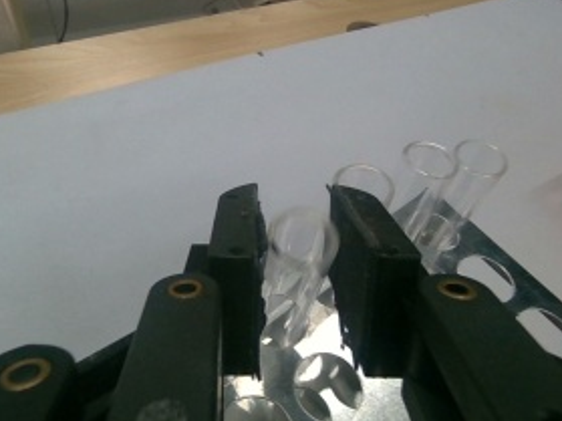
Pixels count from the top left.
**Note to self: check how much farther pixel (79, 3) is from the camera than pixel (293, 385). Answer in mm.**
1561 mm

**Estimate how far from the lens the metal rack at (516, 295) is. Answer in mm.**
142 mm

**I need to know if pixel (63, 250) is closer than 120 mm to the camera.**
no

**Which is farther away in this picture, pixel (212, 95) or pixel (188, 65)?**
pixel (188, 65)

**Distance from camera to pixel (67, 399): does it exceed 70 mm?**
no

